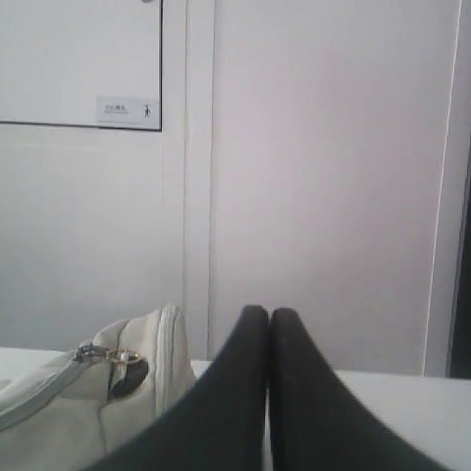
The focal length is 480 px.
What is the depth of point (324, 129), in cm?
107.3
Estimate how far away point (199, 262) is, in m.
1.150
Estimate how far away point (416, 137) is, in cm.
105.6
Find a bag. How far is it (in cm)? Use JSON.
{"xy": [58, 419], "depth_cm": 34.5}
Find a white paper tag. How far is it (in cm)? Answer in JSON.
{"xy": [124, 112], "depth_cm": 111.5}
